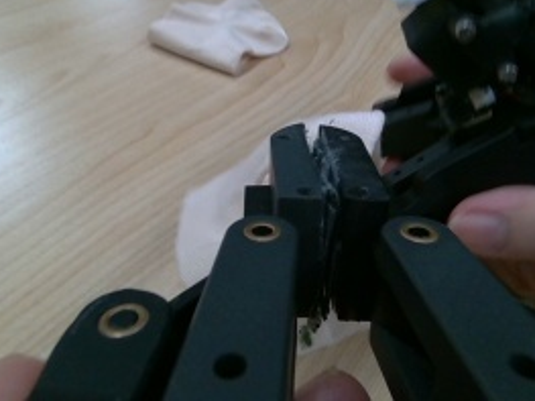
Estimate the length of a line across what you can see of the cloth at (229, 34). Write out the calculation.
True span ≈ 10.1 cm
Edges: (161, 47), (279, 26)
Span in the image = √((279 - 161)² + (47 - 26)²) = 120 px
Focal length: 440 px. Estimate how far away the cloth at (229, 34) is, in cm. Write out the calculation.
Depth = focal length · true span / span in the image = 440 · 10.1 / 120 = 37.0 cm
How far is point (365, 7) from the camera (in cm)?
45.8
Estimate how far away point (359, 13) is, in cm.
44.5
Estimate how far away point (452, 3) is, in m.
0.14
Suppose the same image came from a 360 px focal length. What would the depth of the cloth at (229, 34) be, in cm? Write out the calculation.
Depth = focal length · true span / span in the image = 360 · 10.1 / 120 = 30.3 cm
